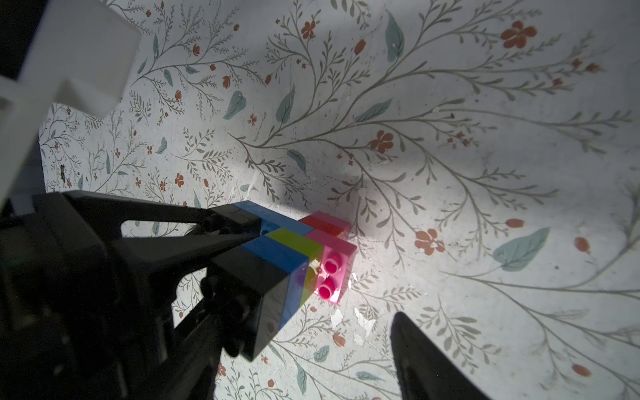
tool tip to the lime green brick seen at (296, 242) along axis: 42 millimetres.
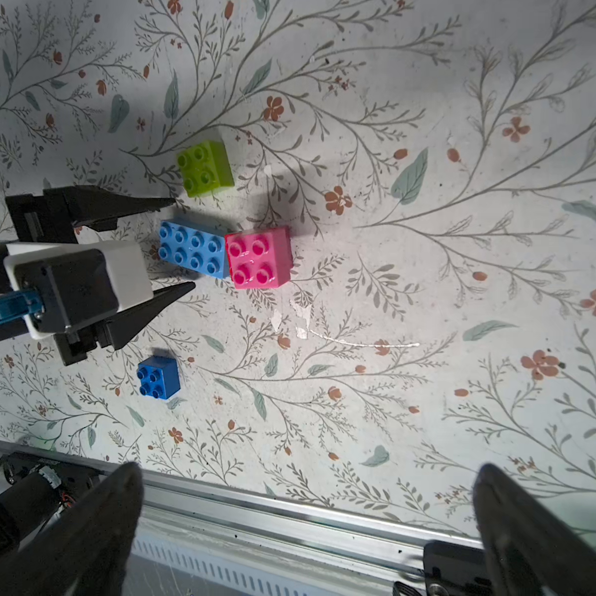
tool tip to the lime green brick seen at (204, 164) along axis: 197 millimetres.
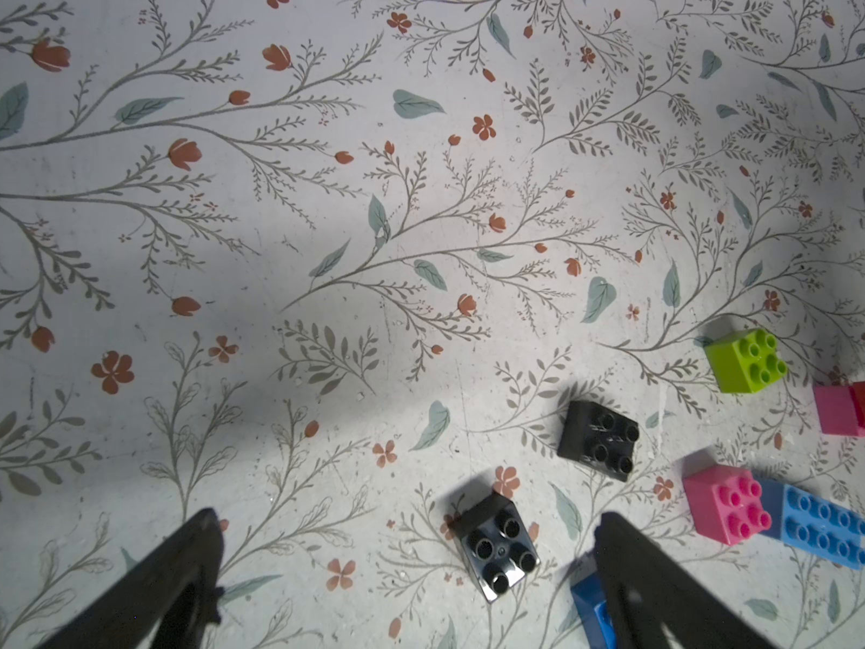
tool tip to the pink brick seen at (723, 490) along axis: 84 millimetres.
